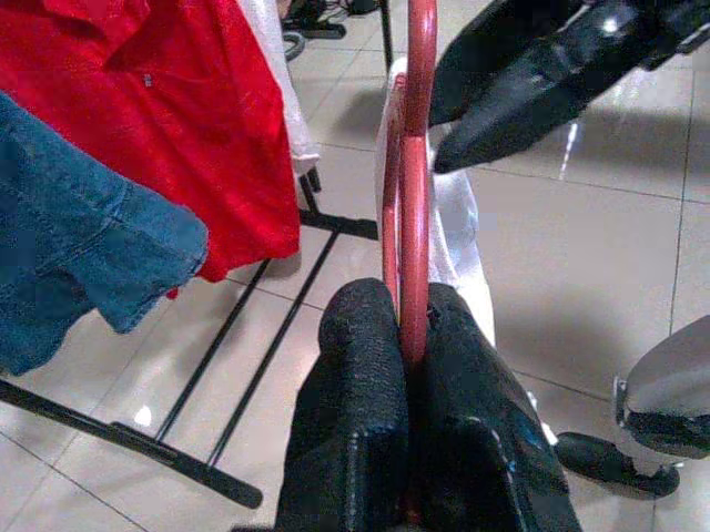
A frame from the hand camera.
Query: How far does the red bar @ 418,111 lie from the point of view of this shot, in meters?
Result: 0.07m
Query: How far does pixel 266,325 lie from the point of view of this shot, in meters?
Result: 1.03m
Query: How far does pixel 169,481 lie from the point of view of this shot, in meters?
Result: 0.87m
